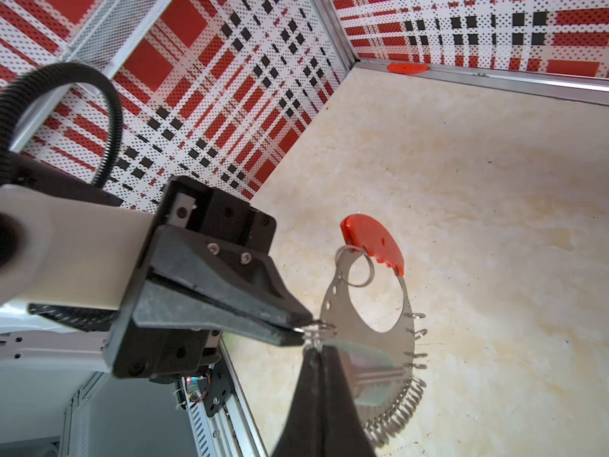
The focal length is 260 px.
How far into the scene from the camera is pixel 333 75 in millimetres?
772

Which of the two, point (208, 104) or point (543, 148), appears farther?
point (208, 104)

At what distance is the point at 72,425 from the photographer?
0.787 metres

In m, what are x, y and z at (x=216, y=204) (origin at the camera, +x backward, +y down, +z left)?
(-0.161, -0.014, 0.053)

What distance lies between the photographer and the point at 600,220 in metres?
0.294

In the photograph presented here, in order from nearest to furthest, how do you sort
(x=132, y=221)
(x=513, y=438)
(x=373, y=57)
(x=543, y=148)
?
(x=132, y=221)
(x=513, y=438)
(x=543, y=148)
(x=373, y=57)

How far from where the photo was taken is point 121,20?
18.44 inches

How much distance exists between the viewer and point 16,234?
95 millimetres

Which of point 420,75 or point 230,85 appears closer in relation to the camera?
point 420,75

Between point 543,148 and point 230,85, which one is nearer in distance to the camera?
point 543,148

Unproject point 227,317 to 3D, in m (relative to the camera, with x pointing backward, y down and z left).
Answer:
(-0.109, 0.035, 0.032)

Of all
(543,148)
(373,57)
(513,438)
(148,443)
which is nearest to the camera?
(513,438)

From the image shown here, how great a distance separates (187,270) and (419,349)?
348mm

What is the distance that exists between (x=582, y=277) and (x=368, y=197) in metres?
0.321

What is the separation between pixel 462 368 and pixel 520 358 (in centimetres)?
6.5

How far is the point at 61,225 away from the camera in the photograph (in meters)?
0.111

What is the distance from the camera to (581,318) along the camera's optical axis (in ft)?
0.896

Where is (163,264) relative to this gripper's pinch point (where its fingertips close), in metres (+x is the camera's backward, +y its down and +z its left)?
(-0.031, -0.033, 0.071)

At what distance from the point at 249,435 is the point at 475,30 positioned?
0.801m

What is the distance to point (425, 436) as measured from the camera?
315 millimetres

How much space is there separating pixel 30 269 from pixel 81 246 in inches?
0.78

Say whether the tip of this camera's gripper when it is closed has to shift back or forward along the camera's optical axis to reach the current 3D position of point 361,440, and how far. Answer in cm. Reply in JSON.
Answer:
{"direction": "back", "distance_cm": 3.7}

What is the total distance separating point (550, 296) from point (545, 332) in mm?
41

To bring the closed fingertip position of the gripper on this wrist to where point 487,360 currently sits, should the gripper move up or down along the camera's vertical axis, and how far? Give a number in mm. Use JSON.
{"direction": "down", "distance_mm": 105}

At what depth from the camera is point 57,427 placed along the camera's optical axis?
2.849 feet

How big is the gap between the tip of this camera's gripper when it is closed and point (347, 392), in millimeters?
25

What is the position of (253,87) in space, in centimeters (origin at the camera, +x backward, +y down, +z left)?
(-66.9, -34.4, 13.0)
